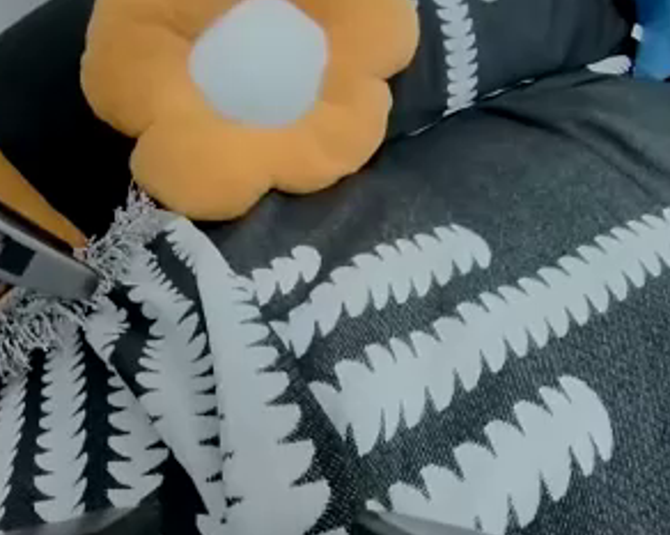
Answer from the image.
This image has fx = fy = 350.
* **lens-to-blanket at x=558, y=301 distance:** 0.188 meters
* **range to the point at x=485, y=164:** 0.312 meters
* **farthest of the flower cushion at x=255, y=53 and the point at x=448, y=483:** The flower cushion at x=255, y=53
* **camera-to-point at x=336, y=393 distance:** 0.153 meters
* **the point at x=324, y=51 depth value:** 0.313 meters
